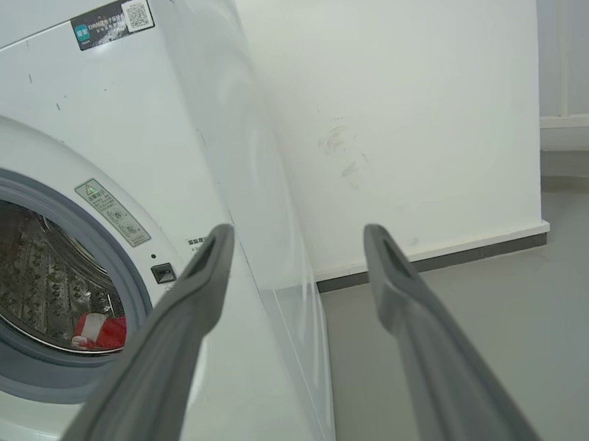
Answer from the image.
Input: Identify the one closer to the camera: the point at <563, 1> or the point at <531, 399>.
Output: point at <531, 399>
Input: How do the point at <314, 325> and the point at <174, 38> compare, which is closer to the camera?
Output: point at <174, 38>
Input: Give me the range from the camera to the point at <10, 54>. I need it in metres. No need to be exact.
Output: 0.27
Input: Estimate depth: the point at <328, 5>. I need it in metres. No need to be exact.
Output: 0.78
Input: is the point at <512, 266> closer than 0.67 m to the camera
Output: No.
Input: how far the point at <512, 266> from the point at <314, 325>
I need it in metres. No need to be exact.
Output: 0.63
